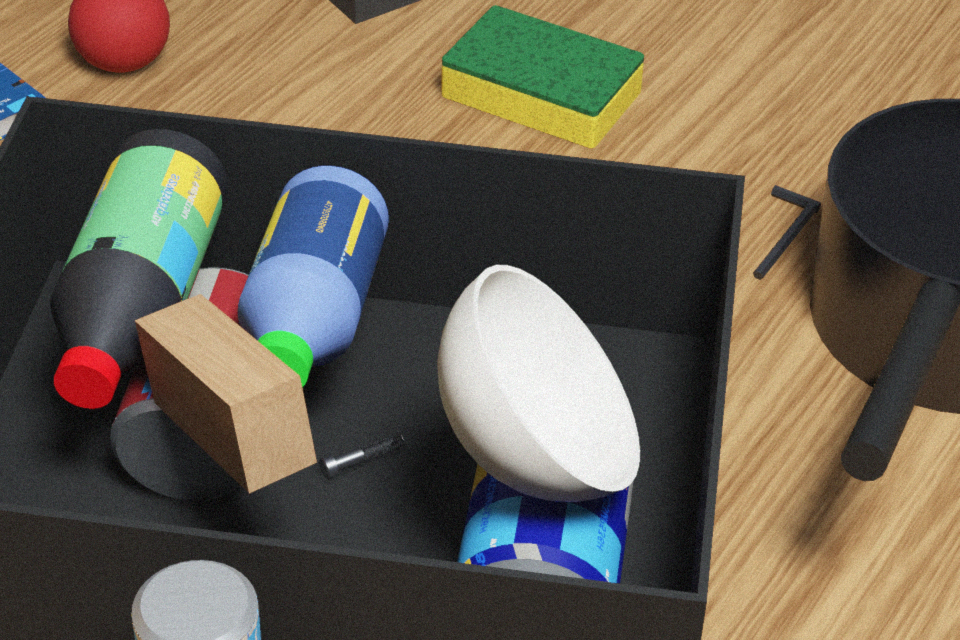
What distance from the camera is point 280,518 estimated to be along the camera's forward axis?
1085mm

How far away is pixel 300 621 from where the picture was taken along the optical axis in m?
0.95

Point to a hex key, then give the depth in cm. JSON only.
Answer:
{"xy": [791, 231], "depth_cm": 126.1}

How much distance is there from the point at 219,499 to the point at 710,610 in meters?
0.26

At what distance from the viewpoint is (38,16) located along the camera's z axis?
142.1 centimetres

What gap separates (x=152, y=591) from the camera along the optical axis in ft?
2.88

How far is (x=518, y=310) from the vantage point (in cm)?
101.5

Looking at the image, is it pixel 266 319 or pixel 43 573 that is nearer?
pixel 43 573

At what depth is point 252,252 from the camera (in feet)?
3.95

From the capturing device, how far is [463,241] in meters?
1.17

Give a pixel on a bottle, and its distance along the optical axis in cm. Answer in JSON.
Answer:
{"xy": [133, 257], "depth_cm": 104.6}

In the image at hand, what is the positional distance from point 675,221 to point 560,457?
0.19m

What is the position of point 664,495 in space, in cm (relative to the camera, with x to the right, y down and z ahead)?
(9.8, 9.3, 110.3)

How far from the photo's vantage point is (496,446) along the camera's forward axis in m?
0.93

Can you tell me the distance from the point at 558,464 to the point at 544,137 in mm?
449

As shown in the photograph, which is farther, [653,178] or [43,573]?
[653,178]

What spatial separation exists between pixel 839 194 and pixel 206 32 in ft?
1.51

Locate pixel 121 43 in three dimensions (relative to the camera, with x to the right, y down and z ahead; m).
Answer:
(-0.231, -0.178, 1.338)

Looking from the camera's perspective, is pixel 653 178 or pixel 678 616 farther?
pixel 653 178
